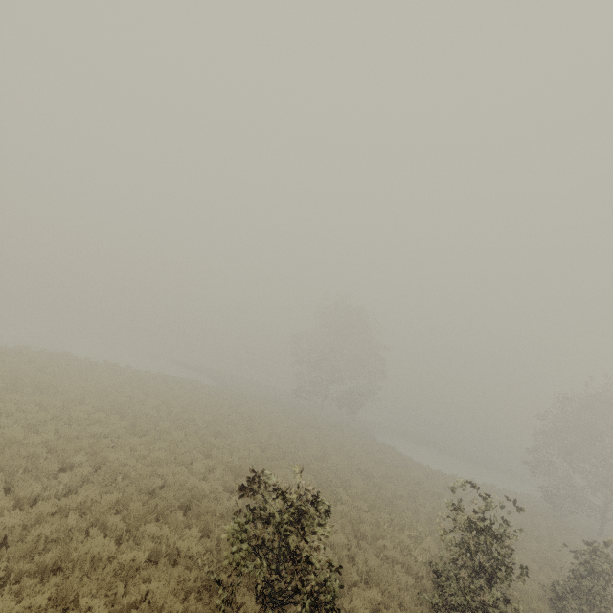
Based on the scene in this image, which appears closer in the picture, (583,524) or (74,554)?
(74,554)

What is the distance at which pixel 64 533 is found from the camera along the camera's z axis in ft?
24.1

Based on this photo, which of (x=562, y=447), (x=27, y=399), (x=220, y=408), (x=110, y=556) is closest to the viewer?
(x=110, y=556)

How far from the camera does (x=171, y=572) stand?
276 inches

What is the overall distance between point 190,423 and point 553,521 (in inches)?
1348

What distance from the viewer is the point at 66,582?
6.08 meters

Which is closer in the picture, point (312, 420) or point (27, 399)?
point (27, 399)

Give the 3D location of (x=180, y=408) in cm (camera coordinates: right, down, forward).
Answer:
(-867, 702, 2109)

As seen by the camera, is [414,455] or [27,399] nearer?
[27,399]

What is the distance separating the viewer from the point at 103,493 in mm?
9062

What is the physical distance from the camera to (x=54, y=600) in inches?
230

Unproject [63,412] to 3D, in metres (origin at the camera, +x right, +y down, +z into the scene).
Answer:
(-10.96, 4.78, 13.84)

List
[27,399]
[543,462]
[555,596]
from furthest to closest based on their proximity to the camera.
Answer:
[543,462]
[27,399]
[555,596]

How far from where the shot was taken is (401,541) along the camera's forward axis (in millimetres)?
12773
